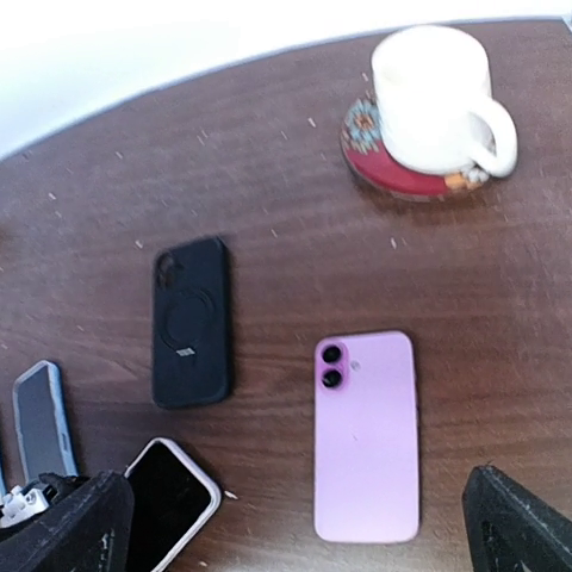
move needed by the fingertips to reach the mug near (441, 118), gripper frame
Use cm.
Answer:
10.6cm right; 9.0cm up; 22.6cm forward.
What's the left-right separation from the fingertips to the pink phone case near (366, 426) (cm)?
Answer:
4.8cm right.
The black phone case near (192, 280), relative to the gripper: left side or right side?
Answer:
Left.
What is the depth gap between the gripper fingertips and the pink phone case near (366, 426), along the approach direction only (cm)?
Answer:
13.7cm.
how far ahead of the gripper tips is the black phone case near (192, 280) along its axis
Use cm.
Answer:
26.1cm.
